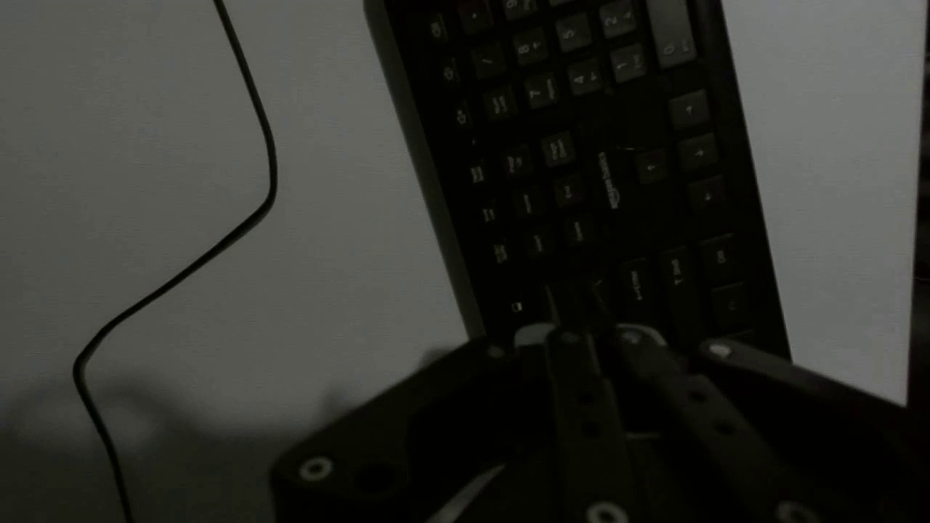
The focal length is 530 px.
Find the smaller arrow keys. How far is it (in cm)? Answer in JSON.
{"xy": [700, 152], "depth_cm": 23.5}
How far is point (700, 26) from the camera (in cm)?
22.6
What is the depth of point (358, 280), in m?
0.286
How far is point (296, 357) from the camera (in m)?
0.303
